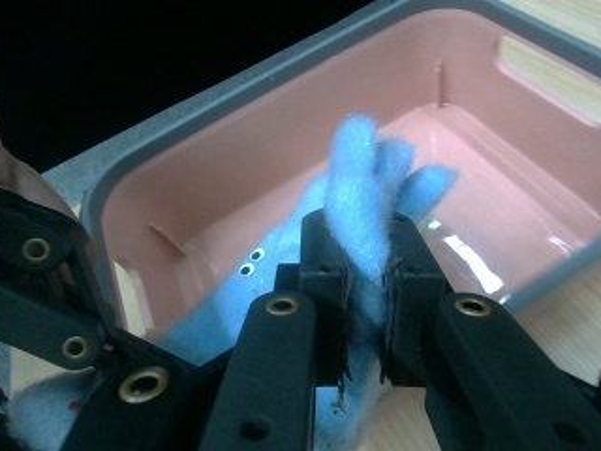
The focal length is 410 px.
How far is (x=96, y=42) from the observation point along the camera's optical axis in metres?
1.073

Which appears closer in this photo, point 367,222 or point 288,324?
point 288,324

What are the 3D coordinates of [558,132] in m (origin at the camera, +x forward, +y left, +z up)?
(0.234, -0.152, 0.055)

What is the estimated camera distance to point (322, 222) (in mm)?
100

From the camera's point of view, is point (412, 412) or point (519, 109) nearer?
point (412, 412)

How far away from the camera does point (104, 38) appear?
1074 millimetres

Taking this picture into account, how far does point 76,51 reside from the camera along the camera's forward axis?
1064 mm

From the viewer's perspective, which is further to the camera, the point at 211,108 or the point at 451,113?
the point at 451,113

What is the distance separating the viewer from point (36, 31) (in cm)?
100.5

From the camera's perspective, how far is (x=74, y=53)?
1067 millimetres

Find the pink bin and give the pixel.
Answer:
(573, 248)

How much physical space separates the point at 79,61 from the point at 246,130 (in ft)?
3.428

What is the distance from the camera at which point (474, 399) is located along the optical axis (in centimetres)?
5.4

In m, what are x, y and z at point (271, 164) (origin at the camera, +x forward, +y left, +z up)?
(0.297, 0.021, 0.044)

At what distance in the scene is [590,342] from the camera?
20.3cm

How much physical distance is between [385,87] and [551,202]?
135 millimetres

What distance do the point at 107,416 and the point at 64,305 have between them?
48 mm

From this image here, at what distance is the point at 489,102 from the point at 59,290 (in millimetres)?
279
